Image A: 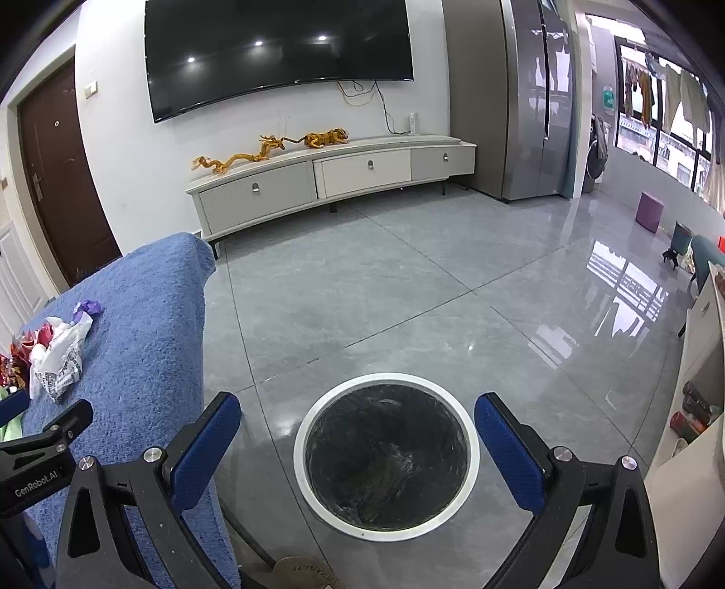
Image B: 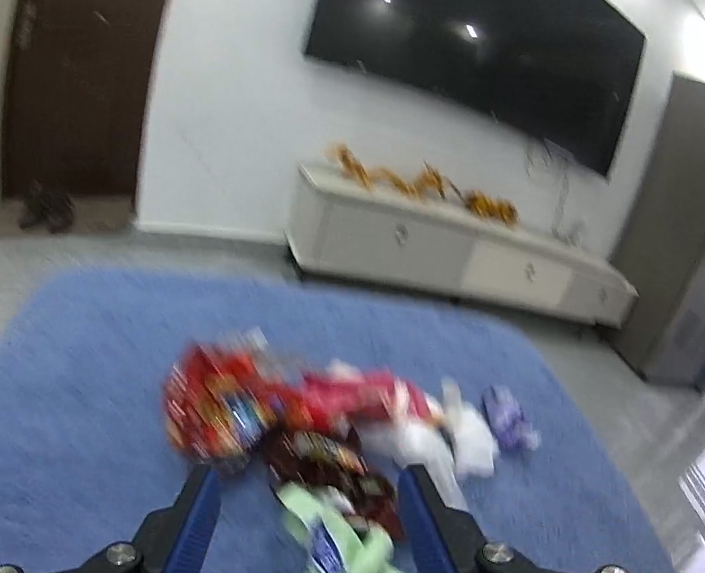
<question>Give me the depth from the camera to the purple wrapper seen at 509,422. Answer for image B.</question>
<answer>31.2 cm</answer>
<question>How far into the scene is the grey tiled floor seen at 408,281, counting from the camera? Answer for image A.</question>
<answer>103.7 cm</answer>
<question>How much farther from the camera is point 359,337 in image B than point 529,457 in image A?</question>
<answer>34.6 cm</answer>
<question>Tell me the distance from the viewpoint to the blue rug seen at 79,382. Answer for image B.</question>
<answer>25.5 cm</answer>
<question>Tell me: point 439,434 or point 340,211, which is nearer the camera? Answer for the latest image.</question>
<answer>Point 439,434</answer>
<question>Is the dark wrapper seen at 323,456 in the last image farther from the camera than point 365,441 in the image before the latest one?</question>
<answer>No</answer>
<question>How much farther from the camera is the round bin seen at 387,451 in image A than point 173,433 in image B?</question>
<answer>27.8 cm</answer>
